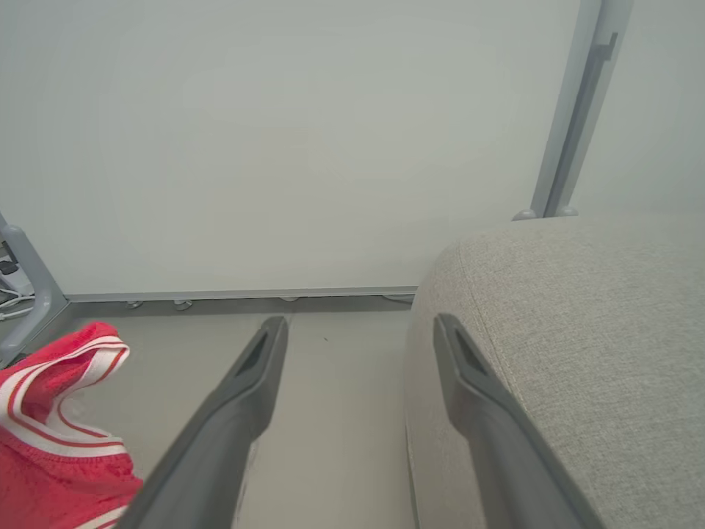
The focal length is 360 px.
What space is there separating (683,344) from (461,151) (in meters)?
0.47

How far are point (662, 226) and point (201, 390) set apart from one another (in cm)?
69.0

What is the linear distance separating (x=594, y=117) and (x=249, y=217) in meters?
0.59

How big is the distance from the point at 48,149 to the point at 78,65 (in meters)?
0.15

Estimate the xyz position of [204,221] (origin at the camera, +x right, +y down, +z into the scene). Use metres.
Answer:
(-0.270, -0.077, 0.667)

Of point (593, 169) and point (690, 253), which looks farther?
point (593, 169)

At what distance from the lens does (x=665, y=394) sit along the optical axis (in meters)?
0.18

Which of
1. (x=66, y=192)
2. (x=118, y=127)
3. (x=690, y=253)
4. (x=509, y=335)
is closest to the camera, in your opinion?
(x=509, y=335)

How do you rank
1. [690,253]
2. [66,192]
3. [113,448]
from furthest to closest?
[66,192] → [113,448] → [690,253]

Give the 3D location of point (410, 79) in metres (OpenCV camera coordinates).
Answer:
(0.086, -0.270, 0.548)

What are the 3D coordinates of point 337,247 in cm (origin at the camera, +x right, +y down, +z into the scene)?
(-2.9, -3.2, 69.9)

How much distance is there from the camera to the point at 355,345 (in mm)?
720

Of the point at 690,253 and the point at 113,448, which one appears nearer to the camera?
the point at 690,253

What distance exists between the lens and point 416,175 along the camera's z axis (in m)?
0.63

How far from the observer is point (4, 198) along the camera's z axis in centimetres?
64.1

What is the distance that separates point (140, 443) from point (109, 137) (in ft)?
1.61

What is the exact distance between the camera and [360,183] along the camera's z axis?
24.84 inches

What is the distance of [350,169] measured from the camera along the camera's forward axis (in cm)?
61.8

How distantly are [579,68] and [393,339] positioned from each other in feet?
1.79

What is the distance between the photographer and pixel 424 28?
51.4cm

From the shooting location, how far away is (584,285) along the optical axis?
261 millimetres

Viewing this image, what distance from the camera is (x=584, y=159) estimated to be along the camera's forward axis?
0.61m

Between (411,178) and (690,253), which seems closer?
(690,253)
